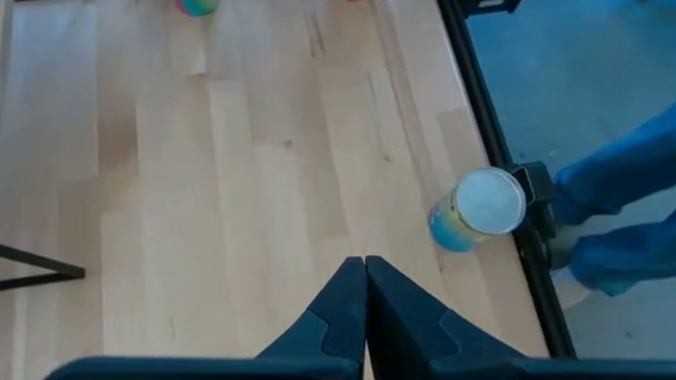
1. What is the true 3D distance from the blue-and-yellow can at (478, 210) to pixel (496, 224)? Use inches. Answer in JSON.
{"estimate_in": 0.8}
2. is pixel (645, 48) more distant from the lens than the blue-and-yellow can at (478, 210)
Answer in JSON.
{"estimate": true}
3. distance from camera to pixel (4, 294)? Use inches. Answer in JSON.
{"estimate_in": 17.3}
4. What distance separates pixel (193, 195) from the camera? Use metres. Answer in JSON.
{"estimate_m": 0.488}
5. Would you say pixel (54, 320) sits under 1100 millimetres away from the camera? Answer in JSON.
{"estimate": true}
